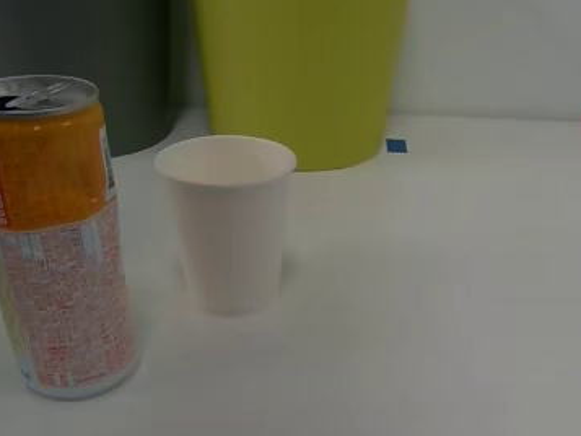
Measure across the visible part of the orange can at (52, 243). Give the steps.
Physical size ≈ 13.9 cm
Endpoints: (24, 76), (78, 395)
Size in pixels = sqrt((78 - 24)^2 + (395 - 76)^2) = 324 px
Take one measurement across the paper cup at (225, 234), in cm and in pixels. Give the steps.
Physical size ≈ 9.9 cm
Endpoints: (225, 135), (225, 313)
Size in pixels = 313 - 135 = 178 px
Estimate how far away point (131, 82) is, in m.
0.530
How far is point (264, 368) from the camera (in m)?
0.320
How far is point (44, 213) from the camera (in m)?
0.240
